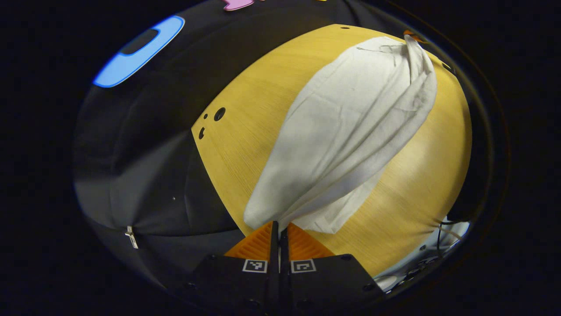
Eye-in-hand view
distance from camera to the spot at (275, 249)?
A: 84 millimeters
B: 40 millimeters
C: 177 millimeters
A
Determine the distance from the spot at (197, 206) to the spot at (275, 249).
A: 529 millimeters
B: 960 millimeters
A
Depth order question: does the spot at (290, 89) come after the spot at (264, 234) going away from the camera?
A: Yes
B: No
A
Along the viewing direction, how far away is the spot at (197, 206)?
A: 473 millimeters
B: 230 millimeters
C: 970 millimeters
A
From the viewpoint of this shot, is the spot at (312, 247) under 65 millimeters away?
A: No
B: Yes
A
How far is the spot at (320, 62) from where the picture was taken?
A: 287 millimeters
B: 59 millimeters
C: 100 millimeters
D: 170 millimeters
A
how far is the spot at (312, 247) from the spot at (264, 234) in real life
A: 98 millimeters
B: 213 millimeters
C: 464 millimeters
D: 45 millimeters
D
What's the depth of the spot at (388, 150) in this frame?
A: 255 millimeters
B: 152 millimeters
B
